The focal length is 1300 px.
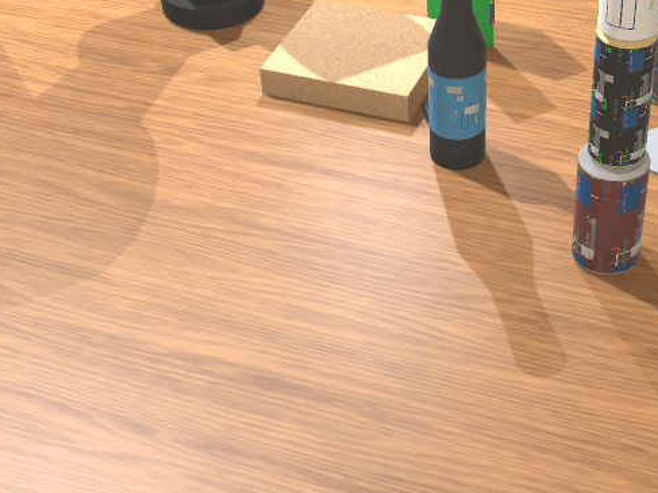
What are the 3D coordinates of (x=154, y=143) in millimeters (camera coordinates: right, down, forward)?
(-191, -113, 1455)

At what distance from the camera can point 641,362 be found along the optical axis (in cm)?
115.1

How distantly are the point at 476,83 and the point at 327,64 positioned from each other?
23.3 cm

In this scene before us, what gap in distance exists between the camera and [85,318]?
124.9cm

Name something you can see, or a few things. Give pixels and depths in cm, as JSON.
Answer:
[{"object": "box", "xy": [353, 60], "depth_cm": 149.3}, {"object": "can", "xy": [620, 100], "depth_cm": 111.7}]

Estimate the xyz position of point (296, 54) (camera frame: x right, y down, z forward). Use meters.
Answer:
(-0.037, -0.221, 1.510)

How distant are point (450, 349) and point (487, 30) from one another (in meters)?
0.508

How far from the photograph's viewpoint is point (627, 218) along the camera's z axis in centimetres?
119.3

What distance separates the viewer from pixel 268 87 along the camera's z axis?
4.940ft

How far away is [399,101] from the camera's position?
1441 millimetres

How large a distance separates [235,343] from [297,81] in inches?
15.46

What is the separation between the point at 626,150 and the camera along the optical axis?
1.151 metres

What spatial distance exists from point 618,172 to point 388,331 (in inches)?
10.06

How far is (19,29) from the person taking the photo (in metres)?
1.660

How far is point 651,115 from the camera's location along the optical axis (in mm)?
1434
